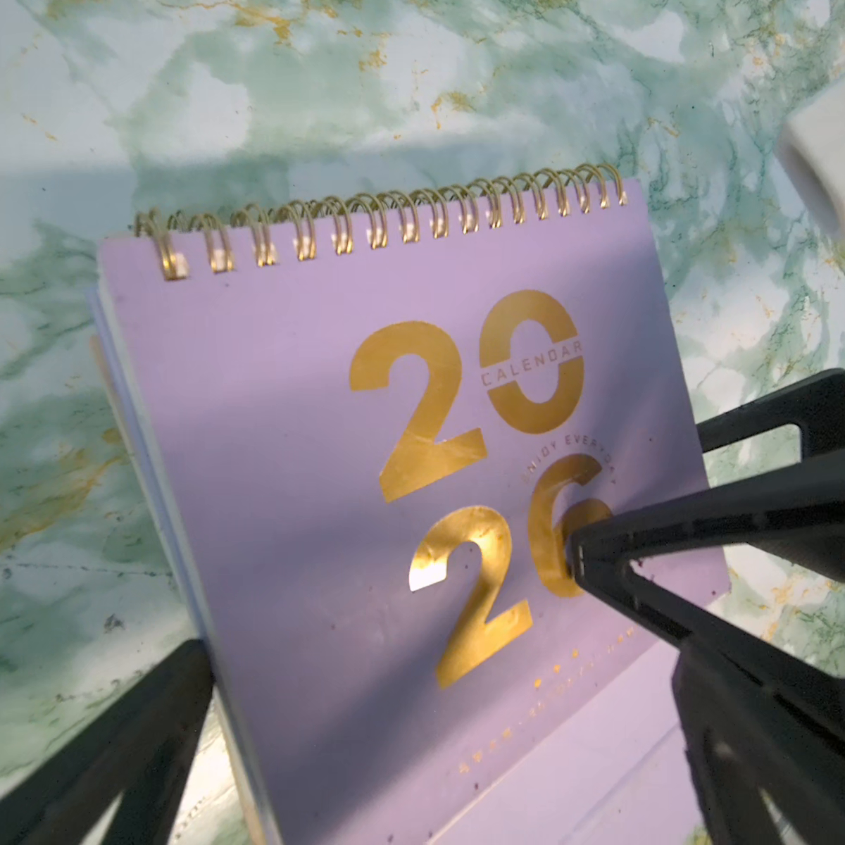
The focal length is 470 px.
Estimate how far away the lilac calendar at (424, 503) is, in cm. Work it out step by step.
Physical size ≈ 13.5 cm
Opposite edges: (358, 203), (487, 790)
Size in pixels = √((487 − 358)² + (790 − 203)²) = 601 px
Depth = focal length × physical size / size in pixels = 470 × 13.5 / 601 = 10.6 cm
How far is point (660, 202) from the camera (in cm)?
26.2
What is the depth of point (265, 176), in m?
0.165
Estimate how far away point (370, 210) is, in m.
0.107
